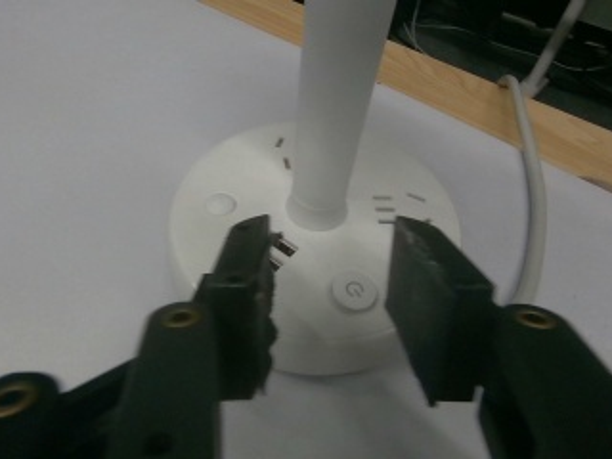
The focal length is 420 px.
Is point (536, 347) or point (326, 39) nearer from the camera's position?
point (536, 347)

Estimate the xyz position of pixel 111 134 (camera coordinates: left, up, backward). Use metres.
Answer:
(0.108, 0.053, -0.227)

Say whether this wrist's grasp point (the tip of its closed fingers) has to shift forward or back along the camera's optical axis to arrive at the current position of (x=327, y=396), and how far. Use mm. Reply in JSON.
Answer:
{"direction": "forward", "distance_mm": 37}

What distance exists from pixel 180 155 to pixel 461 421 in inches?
7.02

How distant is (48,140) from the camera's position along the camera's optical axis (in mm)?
220

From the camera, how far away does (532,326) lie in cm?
7.0

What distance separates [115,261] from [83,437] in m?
0.127

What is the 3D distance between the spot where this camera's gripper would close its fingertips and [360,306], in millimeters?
36

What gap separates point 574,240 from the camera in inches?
8.21

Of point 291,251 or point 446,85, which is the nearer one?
point 291,251

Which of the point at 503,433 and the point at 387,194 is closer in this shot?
the point at 503,433

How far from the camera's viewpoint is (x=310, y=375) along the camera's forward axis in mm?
153

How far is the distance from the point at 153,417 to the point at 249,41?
0.301m

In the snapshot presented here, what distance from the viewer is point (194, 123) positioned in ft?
0.783

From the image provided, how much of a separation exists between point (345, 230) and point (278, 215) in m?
0.026

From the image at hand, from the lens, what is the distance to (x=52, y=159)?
0.211 m

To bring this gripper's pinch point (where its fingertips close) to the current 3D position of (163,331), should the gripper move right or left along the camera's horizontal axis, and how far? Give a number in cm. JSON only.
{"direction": "left", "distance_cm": 2.7}

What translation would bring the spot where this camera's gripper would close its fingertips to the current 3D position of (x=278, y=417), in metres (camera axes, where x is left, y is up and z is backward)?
(0.014, -0.059, -0.030)

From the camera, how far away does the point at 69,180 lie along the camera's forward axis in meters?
0.203

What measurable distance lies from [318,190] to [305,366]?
60 mm

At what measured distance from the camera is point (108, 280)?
6.70 inches

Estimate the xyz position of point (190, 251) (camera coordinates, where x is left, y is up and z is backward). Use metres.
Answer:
(0.042, -0.008, -0.149)

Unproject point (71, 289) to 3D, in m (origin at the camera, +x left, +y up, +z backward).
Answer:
(0.096, -0.025, -0.166)

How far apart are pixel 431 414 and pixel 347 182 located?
88 millimetres

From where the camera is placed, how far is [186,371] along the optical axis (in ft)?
0.189

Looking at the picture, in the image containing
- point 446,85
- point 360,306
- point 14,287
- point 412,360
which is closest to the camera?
point 412,360

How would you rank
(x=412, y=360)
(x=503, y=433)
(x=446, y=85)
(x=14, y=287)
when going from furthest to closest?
(x=446, y=85) → (x=14, y=287) → (x=412, y=360) → (x=503, y=433)
